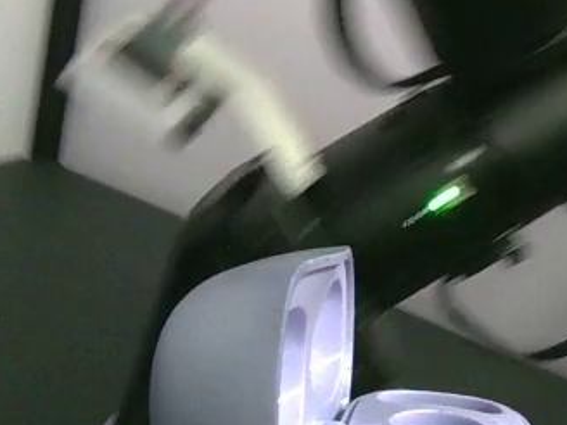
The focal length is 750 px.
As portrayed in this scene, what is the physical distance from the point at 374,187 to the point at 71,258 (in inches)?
23.28

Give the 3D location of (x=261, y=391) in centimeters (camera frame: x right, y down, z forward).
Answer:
(-0.1, 1.5, 6.8)

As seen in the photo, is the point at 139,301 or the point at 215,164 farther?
the point at 215,164

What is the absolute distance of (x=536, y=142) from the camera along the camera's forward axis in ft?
0.69

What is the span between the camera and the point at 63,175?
0.93m

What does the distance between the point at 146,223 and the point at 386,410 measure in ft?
2.58

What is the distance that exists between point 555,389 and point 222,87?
0.60 meters

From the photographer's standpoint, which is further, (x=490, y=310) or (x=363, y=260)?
(x=490, y=310)

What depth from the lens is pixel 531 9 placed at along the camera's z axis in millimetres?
184

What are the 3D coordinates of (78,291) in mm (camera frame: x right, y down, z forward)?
(-174, 67, 716)

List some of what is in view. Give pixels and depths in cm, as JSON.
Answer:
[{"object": "case", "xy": [261, 412], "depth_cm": 6.7}]

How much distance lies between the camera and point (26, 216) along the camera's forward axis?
0.82 meters

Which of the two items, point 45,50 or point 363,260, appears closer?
point 363,260

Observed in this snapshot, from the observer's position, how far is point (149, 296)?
72.9 cm

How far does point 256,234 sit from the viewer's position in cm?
22.5

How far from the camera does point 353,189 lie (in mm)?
218

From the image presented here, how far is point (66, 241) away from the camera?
79.4 cm

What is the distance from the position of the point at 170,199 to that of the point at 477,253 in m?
0.72
